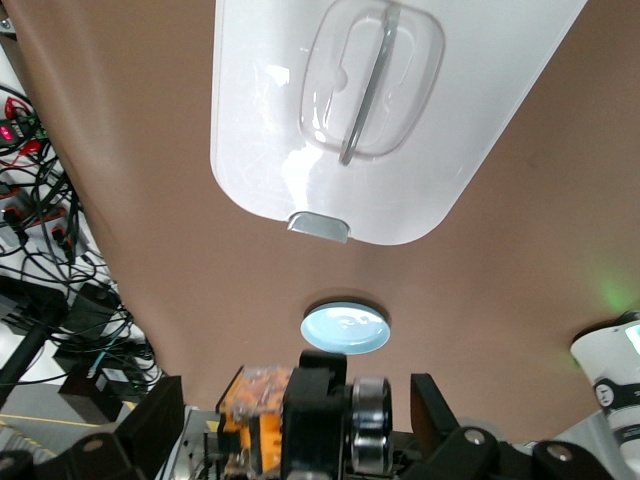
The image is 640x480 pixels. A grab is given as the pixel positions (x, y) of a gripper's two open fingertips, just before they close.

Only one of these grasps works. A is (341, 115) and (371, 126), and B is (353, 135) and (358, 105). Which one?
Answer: A

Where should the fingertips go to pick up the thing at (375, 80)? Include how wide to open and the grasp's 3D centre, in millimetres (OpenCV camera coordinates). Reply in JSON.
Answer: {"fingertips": [[343, 102], [380, 114]], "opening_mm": 31, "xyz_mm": [32, -104, 301]}

